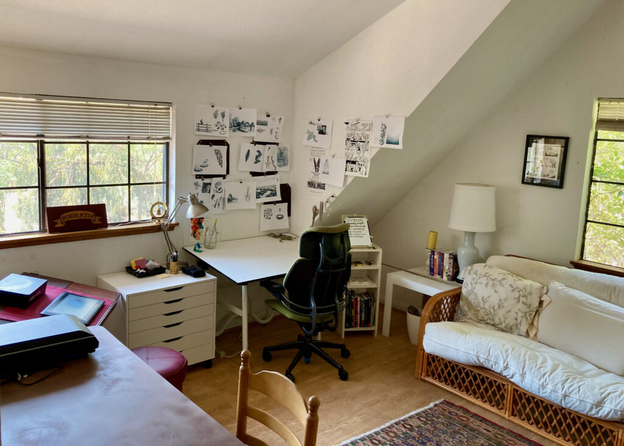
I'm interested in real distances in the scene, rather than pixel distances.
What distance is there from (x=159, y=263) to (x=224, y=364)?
86 centimetres

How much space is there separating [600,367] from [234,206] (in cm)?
264

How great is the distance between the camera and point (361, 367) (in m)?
3.57

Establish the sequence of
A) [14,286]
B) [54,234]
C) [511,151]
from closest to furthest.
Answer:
[14,286] → [54,234] → [511,151]

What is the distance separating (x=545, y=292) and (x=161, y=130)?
2745mm

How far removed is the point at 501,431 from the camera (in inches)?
112

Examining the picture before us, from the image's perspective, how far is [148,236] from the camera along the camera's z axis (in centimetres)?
362

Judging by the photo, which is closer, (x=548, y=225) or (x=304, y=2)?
(x=304, y=2)

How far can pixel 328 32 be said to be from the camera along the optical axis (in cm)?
343

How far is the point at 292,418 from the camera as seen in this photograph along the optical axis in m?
2.90

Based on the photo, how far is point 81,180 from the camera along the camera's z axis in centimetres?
337

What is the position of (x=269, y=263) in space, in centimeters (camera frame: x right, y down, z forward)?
(-29, 28, 355)

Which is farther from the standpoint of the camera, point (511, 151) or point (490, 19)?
point (511, 151)

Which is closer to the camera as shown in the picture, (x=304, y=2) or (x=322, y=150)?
(x=304, y=2)

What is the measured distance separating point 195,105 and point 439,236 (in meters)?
2.20

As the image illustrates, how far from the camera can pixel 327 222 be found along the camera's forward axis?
4152 millimetres

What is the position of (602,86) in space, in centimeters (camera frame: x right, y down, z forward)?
(184, -86, 329)

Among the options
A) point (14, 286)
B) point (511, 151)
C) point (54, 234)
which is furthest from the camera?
point (511, 151)

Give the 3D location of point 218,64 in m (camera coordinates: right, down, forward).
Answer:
(-0.66, -1.11, 3.67)

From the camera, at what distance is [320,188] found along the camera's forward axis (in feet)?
13.3

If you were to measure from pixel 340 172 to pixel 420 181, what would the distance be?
0.91 metres

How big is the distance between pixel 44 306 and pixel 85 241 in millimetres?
727

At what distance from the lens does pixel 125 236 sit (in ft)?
11.5
